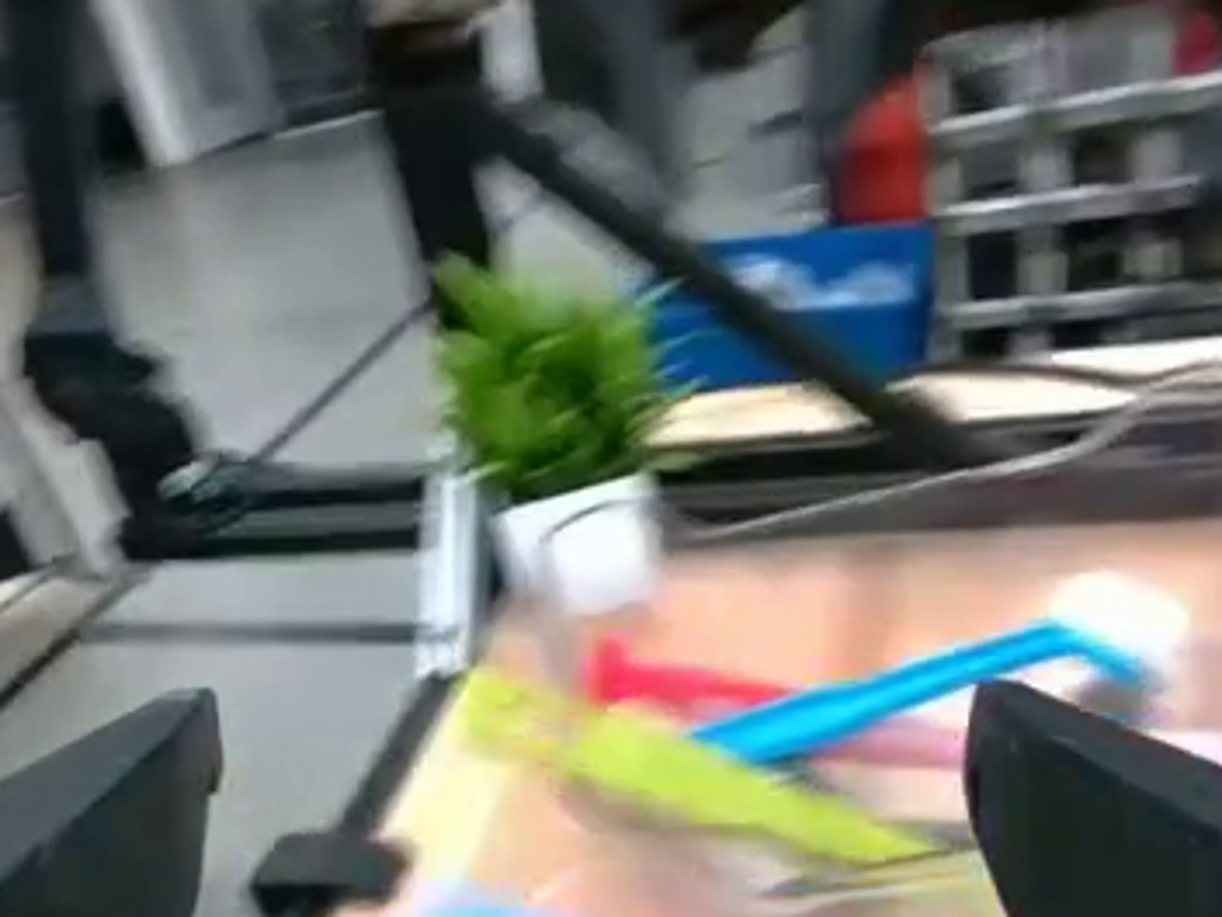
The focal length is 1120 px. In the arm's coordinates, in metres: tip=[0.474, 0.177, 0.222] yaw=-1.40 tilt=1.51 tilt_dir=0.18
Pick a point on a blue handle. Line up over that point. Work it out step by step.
Blue handle: pixel (772, 734)
Where the gripper would land: below the image
Gap right in the image ≈ 0.044 m
Gap up in the image ≈ 0.193 m
Image right, in the arm's axes = (cos(yaw), sin(yaw)) = (cos(-1.40), sin(-1.40)) = (0.170, -0.985)
Image up, in the arm's axes = (-sin(yaw), cos(yaw)) = (0.985, 0.170)
Move = gap right × image right + gap up × image up = 0.044 × (0.170, -0.985) + 0.193 × (0.985, 0.170) = (0.198, -0.011) m
Goal = tip + move = (0.474, 0.177) + (0.198, -0.011) = (0.672, 0.166) m
Distance to move = √(0.198² + (-0.011)²) = 0.198 m
Lined up to begin with (within 0.02 m)? 0.198 ≥ 0.02, so no
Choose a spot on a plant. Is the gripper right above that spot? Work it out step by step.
Plant: pixel (557, 404)
Where the gripper would land: below the image
Gap right in the image ≈ 0.004 m
Gap up in the image ≈ 0.351 m
Image right, in the arm's axes = (cos(yaw), sin(yaw)) = (cos(-1.40), sin(-1.40)) = (0.170, -0.985)
Image up, in the arm's axes = (-sin(yaw), cos(yaw)) = (0.985, 0.170)
Move = gap right × image right + gap up × image up = 0.004 × (0.170, -0.985) + 0.351 × (0.985, 0.170) = (0.346, 0.056) m
Goal = tip + move = (0.474, 0.177) + (0.346, 0.056) = (0.820, 0.233) m
Distance to move = √(0.346² + 0.056²) = 0.351 m
Lined up (within 0.02 m)? 0.351 ≥ 0.02, so no
